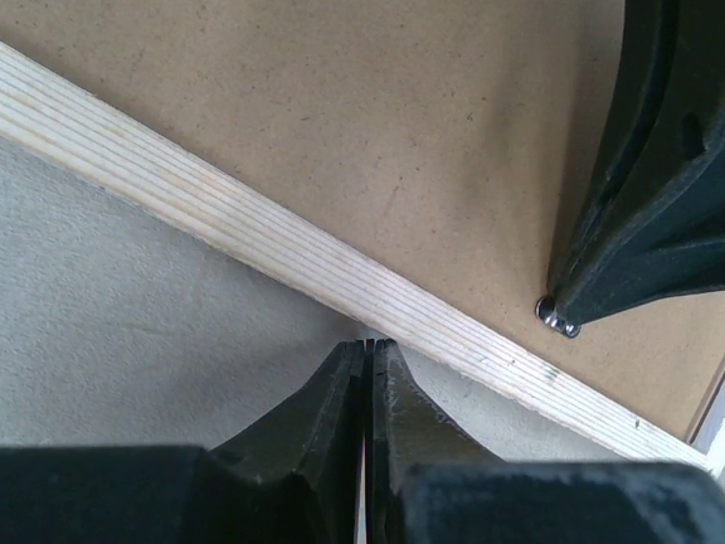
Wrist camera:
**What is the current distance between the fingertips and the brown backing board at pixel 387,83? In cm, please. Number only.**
7.1

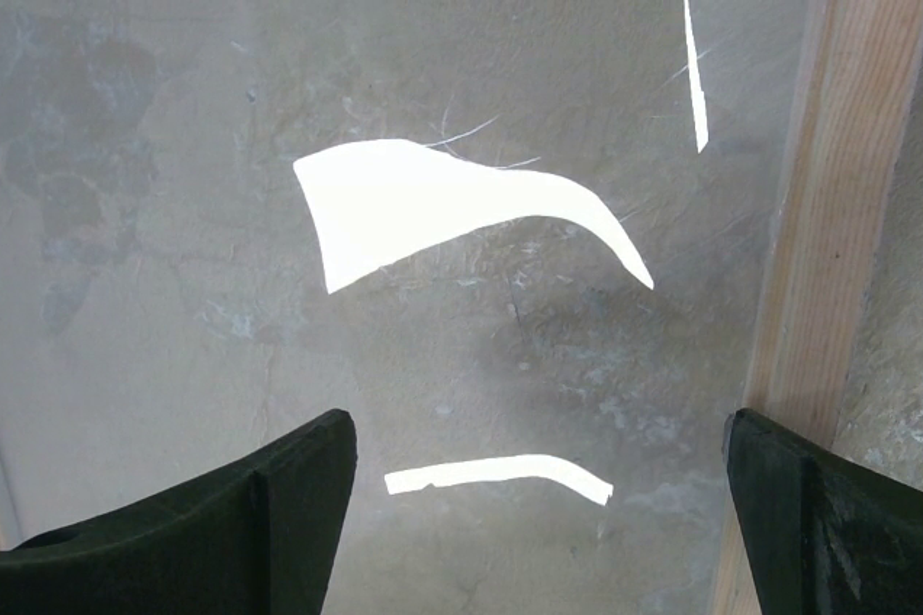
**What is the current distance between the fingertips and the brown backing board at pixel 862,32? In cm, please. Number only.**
10.6

